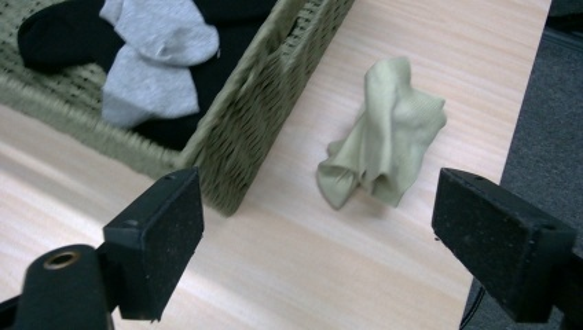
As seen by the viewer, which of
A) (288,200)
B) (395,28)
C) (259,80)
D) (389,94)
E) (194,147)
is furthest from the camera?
(395,28)

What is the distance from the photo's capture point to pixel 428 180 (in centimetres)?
24.2

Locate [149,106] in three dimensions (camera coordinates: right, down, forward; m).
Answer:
(-0.113, -0.048, 0.239)

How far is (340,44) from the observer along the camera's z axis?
28.3 centimetres

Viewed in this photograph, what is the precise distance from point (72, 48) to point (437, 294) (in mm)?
372

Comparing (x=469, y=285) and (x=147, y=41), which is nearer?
(x=469, y=285)

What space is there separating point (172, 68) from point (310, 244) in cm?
18.6

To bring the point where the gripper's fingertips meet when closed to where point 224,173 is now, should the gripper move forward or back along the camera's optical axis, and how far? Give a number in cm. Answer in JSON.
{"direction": "forward", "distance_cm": 6.4}

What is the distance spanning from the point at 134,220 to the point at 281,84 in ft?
0.49

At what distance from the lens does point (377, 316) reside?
214 mm

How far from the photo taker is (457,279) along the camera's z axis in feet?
0.72

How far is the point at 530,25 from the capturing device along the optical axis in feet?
0.93

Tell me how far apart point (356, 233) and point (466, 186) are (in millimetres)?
156

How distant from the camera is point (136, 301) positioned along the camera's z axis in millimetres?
66

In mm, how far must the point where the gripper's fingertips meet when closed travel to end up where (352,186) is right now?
126

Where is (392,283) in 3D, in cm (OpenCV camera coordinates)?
(7.6, 8.7, 22.0)

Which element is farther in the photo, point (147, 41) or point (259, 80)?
point (147, 41)

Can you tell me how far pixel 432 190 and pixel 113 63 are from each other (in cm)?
28.5

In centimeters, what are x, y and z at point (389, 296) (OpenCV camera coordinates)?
(7.3, 9.6, 21.8)

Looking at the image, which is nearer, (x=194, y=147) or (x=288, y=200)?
(x=194, y=147)

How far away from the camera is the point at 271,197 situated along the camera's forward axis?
0.24 meters

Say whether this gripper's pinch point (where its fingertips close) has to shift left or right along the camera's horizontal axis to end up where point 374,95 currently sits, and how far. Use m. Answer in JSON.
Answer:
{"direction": "right", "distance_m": 0.051}

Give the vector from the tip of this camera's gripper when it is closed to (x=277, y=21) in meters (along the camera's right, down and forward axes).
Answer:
(-0.016, -0.081, 0.037)

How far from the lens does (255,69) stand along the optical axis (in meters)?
0.15

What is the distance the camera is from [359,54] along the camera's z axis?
279 millimetres

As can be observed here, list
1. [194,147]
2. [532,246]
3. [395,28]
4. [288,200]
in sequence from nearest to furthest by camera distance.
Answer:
[532,246] → [194,147] → [288,200] → [395,28]

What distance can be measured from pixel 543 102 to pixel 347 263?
1.03m
